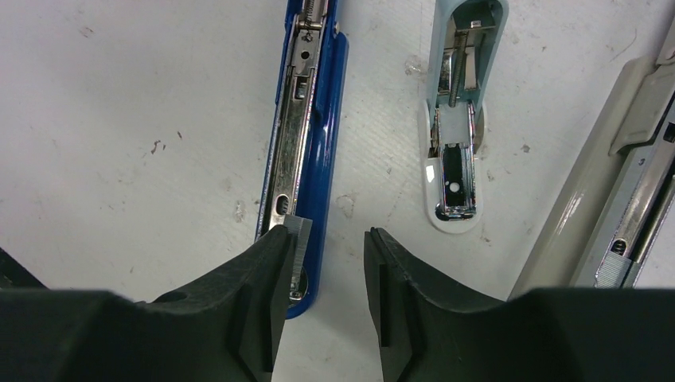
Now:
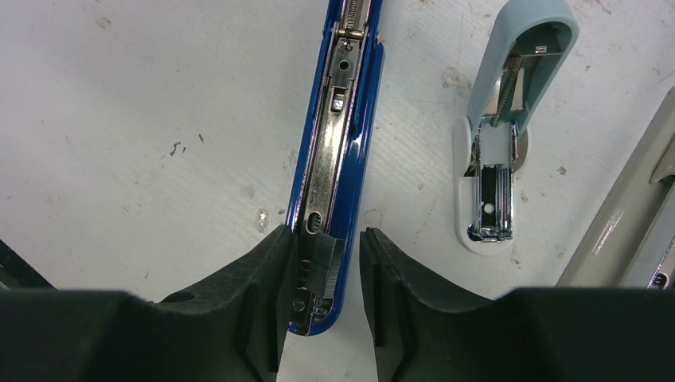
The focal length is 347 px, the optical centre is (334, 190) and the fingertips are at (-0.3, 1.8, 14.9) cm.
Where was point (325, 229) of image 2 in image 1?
[292, 210]
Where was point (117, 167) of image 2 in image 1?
[102, 167]
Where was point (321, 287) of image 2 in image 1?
[290, 267]
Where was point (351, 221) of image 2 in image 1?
[322, 205]
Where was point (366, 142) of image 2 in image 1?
[333, 130]
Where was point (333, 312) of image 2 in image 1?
[307, 295]
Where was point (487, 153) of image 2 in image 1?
[447, 133]
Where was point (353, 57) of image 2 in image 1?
[313, 47]
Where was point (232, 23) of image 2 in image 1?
[204, 25]
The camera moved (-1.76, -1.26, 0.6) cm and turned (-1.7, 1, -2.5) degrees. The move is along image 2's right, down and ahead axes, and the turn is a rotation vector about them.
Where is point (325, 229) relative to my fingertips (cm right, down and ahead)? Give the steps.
Match in image 1: (292, 210)
Lens distortion: small
Corrected for the turn = (292, 210) rotated by (1.7, -1, 2.5) degrees = (285, 198)
Shift in x = 285 − 325 = -40 px
Pixels from centre = 285 − 334 = -49 px
Depth = (focal length × move right − pixels from centre × move ahead) ÷ shift = (347 × (-1.76) − (-49) × 0.6) ÷ (-40) = (-610.72 − (-29.4)) ÷ (-40) = -581.32 ÷ (-40) = 14.5 cm
Right of the camera = (x − centre x) × depth ÷ focal length = (325 − 334) × 14.5 ÷ 347 = -0.4 cm
Down from the camera = (y − centre y) × depth ÷ focal length = (229 − 190) × 14.5 ÷ 347 = 1.6 cm
From the fingertips = (right, down, depth) − fingertips = (-0.4, 1.6, 14.5) − (-0.3, 1.8, 14.9) = (-0.1, -0.2, -0.4) cm
Between the fingers? yes
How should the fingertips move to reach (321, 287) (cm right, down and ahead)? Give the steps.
Match in image 1: (290, 267)
Lens distortion: small
Corrected for the turn = (290, 267) rotated by (1.7, -1, 2.5) degrees = (281, 254)
Shift in x = 281 − 321 = -40 px
Pixels from centre = 281 − 334 = -53 px
Depth = (focal length × move right − pixels from centre × move ahead) ÷ shift = (347 × (-1.76) − (-53) × 0.6) ÷ (-40) = (-610.72 − (-31.8)) ÷ (-40) = -578.92 ÷ (-40) = 14.5 cm
Right of the camera = (x − centre x) × depth ÷ focal length = (321 − 334) × 14.5 ÷ 347 = -0.5 cm
Down from the camera = (y − centre y) × depth ÷ focal length = (287 − 190) × 14.5 ÷ 347 = 4.1 cm
From the fingertips = (right, down, depth) − fingertips = (-0.5, 4.1, 14.5) − (-0.3, 1.8, 14.9) = (-0.2, 2.3, -0.4) cm
Between the fingers? maybe
